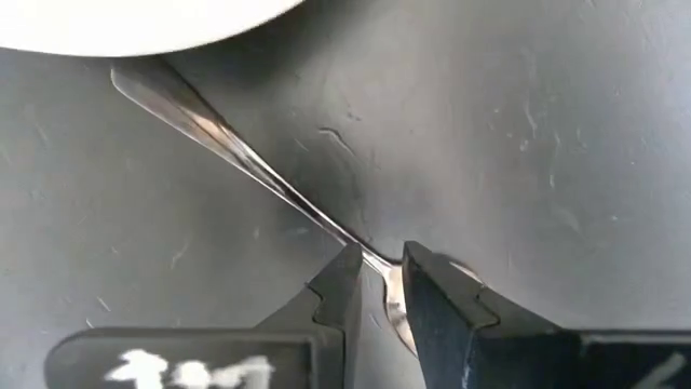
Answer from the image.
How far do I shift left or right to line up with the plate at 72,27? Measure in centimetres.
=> Left 7.9 centimetres.
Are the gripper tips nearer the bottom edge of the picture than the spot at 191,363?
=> No.
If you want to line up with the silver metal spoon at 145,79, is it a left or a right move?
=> Left.
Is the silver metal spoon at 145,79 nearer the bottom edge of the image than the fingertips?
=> No.
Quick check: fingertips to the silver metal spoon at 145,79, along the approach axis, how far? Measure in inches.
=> 1.9 inches.
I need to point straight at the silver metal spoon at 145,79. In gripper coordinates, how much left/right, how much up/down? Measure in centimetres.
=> Left 9.0 centimetres / up 5.1 centimetres.
